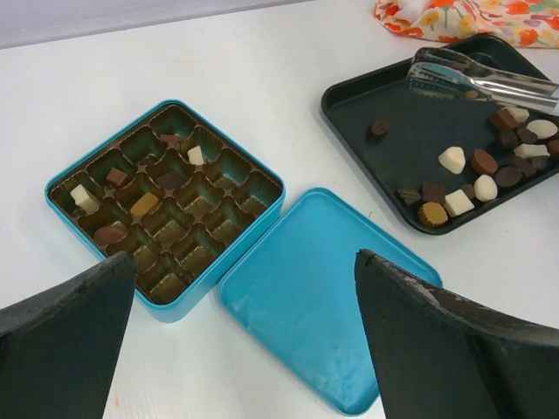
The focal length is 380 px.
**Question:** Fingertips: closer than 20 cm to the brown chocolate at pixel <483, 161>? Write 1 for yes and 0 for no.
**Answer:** 0

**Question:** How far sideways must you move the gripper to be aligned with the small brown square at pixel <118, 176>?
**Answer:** From here, 0.136 m left.

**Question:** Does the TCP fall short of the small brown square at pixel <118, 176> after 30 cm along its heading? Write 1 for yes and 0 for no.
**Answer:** 0

